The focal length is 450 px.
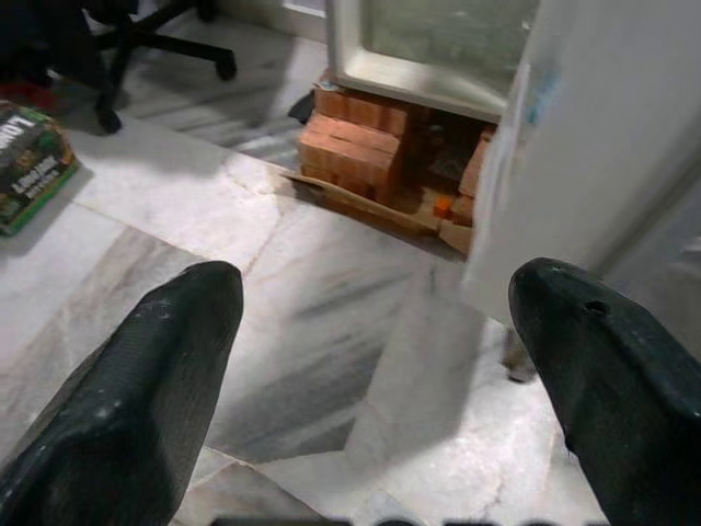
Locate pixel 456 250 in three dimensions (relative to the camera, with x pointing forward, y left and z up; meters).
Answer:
(0.925, -0.216, 0.026)

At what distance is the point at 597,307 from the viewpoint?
75mm

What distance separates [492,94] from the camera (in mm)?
823

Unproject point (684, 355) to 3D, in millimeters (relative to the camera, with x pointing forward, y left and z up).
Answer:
(62, -47, -13)

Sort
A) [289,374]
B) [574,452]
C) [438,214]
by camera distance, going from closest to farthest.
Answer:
[574,452] → [289,374] → [438,214]

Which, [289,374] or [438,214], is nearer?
[289,374]

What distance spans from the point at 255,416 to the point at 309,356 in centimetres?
13.7

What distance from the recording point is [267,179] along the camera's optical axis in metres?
1.03

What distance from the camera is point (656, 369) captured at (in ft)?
0.20

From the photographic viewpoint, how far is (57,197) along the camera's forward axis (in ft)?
3.30

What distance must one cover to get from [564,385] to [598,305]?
0.02m

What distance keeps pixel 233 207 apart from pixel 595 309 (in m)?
0.97

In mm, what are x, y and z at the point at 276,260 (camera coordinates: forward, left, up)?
(917, 155, 6)

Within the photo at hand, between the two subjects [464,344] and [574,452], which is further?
[464,344]

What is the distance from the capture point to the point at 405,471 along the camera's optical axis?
71.0 cm

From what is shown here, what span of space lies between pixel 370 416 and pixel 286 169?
1.925 feet

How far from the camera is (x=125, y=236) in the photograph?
0.95 meters

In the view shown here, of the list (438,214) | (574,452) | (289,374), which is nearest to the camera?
(574,452)

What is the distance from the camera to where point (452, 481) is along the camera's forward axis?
2.295 feet

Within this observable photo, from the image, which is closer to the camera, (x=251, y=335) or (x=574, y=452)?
(x=574, y=452)

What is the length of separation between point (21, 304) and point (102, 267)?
16.0cm

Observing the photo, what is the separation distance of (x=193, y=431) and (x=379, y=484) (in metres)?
0.71

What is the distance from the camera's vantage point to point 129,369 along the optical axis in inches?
2.33
